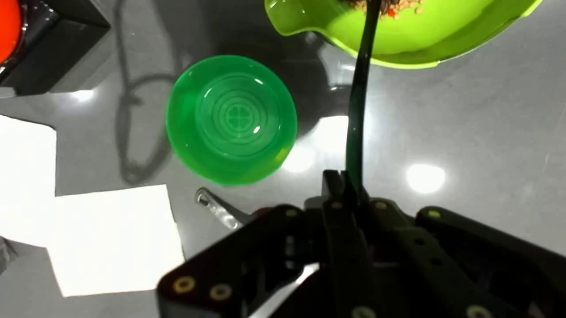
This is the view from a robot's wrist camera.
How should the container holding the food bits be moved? Grip it by the rim and keep it level so the contents don't spill.
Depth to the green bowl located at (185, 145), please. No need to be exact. 0.31 meters
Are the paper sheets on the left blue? No, the sheets on the left are white.
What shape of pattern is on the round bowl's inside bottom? Circles
